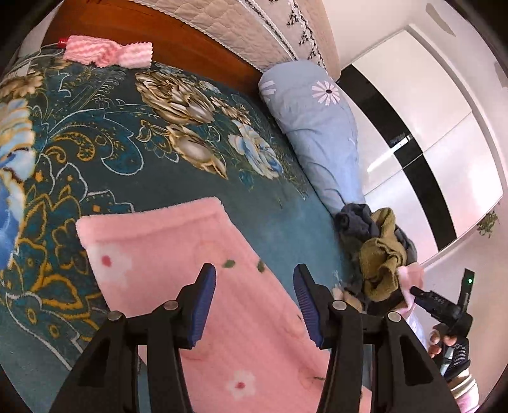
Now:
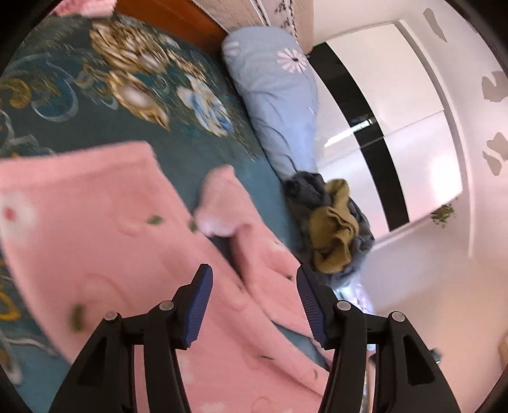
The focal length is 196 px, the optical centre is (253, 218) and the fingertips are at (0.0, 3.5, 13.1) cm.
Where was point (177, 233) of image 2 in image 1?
[248, 274]
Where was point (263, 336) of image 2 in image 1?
[318, 359]
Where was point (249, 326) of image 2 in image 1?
[306, 351]
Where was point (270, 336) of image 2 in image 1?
[323, 360]
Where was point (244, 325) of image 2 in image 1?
[303, 350]
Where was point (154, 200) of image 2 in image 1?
[228, 247]
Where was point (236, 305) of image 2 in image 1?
[297, 332]
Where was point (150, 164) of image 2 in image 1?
[221, 216]
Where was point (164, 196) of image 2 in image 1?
[236, 243]
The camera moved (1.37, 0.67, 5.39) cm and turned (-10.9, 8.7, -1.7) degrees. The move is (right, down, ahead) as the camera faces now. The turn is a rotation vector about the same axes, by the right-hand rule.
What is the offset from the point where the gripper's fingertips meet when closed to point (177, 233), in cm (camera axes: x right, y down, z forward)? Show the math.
Same point in image 1: (248, 274)
Lens distortion: too large to triangulate
Depth by eye ≈ 15.7 cm
Right of the camera ≈ -6.4 cm
Down from the camera ≈ 1.2 cm
Offset = (right, down, depth) - fingertips = (-6.4, 1.2, 15.7) - (0.0, 3.5, 13.1) = (-6.4, -2.3, 2.6) cm
Between the fingers? no
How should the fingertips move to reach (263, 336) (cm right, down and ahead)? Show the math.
Same point in image 1: (318, 359)
Lens distortion: too large to triangulate
Depth by eye ≈ 17.2 cm
Right of the camera ≈ 1.0 cm
Down from the camera ≈ 11.9 cm
Offset = (right, down, depth) - fingertips = (1.0, 11.9, 17.2) - (0.0, 3.5, 13.1) = (1.0, 8.4, 4.1) cm
Between the fingers? no
